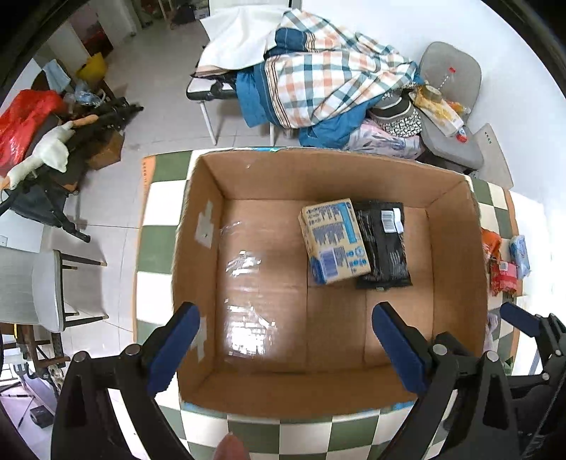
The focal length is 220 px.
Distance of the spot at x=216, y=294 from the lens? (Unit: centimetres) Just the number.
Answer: 26.5
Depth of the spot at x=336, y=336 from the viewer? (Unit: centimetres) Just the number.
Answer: 25.7
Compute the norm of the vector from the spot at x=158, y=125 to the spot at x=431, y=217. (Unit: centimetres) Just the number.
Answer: 160.2
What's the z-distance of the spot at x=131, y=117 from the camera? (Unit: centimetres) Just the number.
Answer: 117.6
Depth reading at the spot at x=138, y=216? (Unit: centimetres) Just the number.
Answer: 103.4
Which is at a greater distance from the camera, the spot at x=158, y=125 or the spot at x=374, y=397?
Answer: spot at x=158, y=125
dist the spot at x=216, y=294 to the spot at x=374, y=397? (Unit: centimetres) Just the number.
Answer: 22.4
